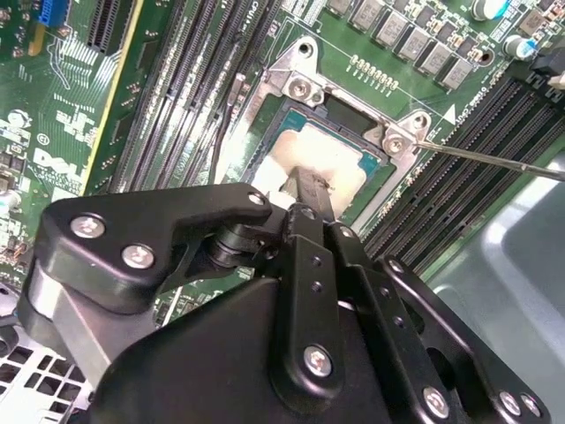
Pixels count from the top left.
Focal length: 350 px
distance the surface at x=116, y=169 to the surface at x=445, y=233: 15.9 cm
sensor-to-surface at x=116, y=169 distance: 15.4 cm
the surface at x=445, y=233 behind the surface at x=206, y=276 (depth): 6.8 cm
